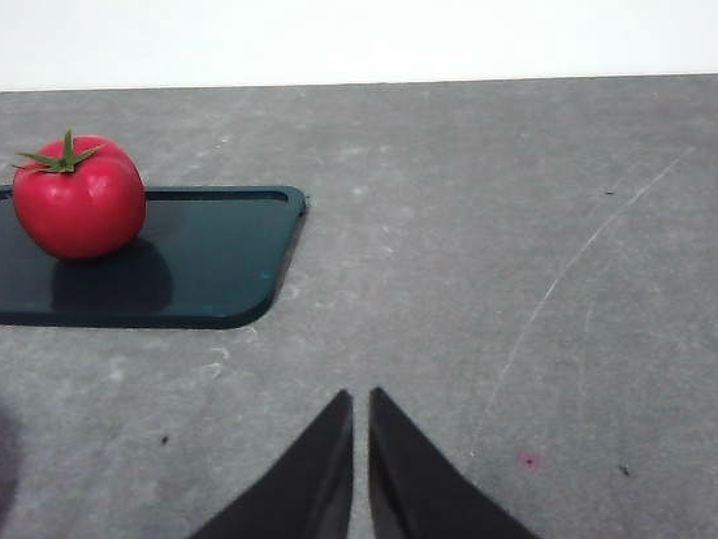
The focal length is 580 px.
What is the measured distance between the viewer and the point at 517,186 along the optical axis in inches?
17.84

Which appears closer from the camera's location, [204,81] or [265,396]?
[265,396]

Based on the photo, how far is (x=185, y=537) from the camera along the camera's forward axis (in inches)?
8.91

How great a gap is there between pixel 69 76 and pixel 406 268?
55.6cm

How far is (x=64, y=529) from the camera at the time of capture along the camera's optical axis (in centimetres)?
23.1

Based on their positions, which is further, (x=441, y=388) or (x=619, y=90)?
(x=619, y=90)

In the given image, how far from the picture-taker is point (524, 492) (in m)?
0.234

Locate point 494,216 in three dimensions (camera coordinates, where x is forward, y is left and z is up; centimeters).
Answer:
(41.6, -9.6, 3.7)

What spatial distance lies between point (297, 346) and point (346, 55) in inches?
18.06

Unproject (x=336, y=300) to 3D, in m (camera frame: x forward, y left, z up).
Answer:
(0.345, 0.013, -0.018)

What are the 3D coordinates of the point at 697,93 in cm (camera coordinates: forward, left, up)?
(60.5, -34.7, 18.1)

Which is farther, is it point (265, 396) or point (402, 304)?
point (402, 304)

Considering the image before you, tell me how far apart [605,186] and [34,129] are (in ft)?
1.812

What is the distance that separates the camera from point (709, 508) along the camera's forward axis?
0.224m

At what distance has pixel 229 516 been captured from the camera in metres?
0.077

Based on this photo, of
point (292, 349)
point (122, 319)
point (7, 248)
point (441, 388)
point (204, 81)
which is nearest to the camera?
point (441, 388)

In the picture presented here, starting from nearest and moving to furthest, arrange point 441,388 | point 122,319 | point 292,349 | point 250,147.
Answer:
point 441,388 < point 292,349 < point 122,319 < point 250,147

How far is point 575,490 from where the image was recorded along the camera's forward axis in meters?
0.234

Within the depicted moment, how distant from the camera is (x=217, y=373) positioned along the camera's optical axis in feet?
0.982

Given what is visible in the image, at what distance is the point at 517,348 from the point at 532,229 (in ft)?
0.407

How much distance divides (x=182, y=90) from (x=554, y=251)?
0.505 metres

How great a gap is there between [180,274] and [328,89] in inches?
15.01

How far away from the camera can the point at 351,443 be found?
113 mm
